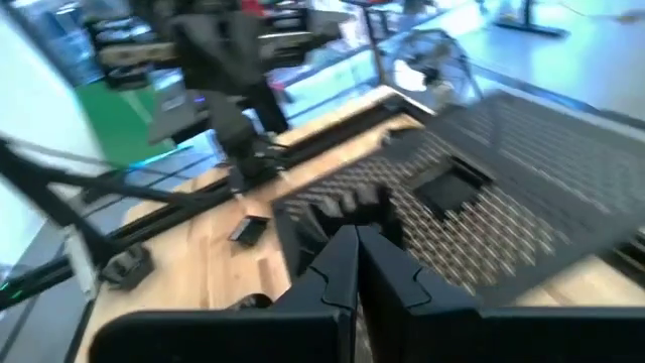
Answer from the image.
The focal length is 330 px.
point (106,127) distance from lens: 296.0 cm
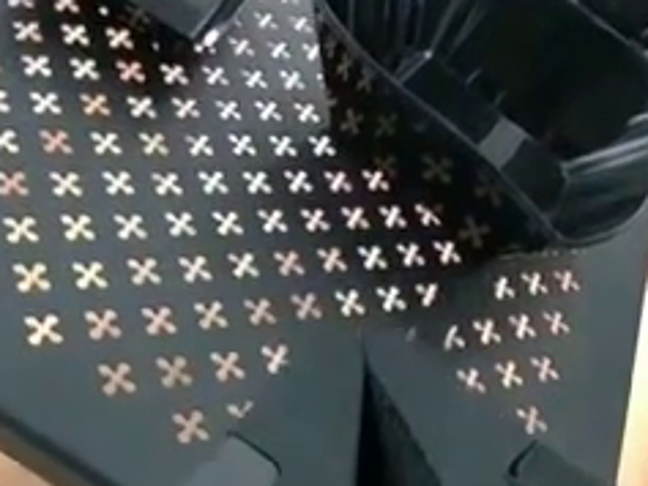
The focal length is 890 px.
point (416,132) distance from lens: 20.1 cm
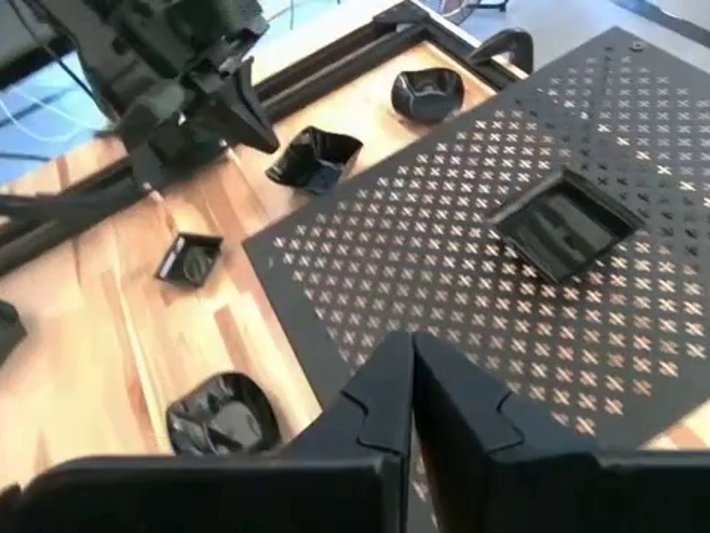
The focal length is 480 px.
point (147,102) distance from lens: 35.3 cm
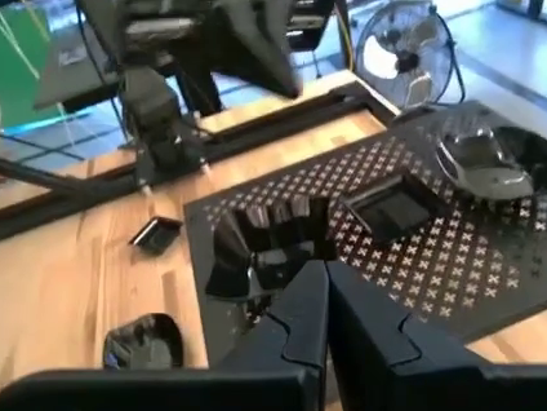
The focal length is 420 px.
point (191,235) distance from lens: 37.4 cm
